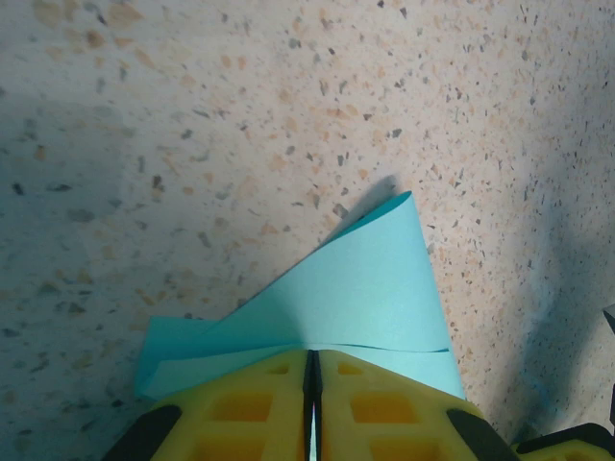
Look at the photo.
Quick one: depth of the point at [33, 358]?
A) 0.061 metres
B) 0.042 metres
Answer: A) 0.061 metres
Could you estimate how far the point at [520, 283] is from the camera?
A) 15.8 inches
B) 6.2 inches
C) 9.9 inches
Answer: B) 6.2 inches
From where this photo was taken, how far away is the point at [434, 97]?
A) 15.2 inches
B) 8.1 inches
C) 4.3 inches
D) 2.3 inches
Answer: C) 4.3 inches
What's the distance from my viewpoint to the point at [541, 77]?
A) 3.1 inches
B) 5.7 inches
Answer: B) 5.7 inches
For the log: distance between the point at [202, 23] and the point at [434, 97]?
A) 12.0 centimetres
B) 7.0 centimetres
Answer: B) 7.0 centimetres
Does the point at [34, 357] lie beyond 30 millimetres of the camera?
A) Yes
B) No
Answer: A) Yes
